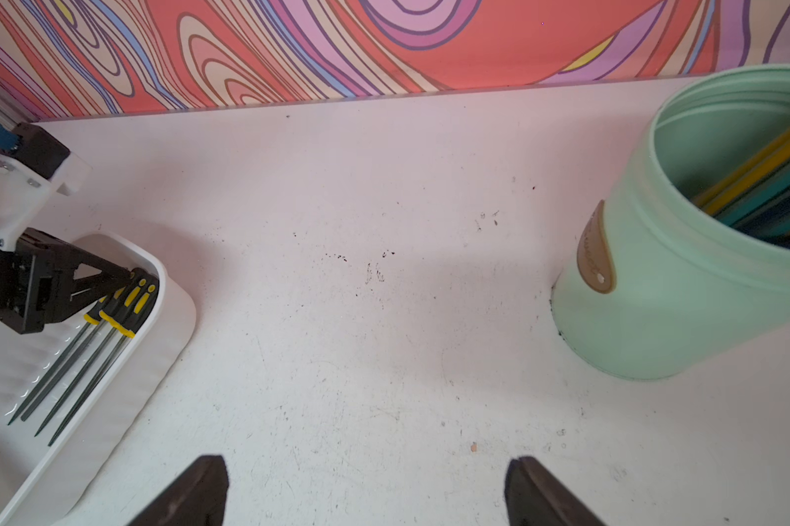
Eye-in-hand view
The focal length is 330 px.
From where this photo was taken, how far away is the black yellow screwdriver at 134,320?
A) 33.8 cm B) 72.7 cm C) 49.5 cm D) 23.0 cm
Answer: A
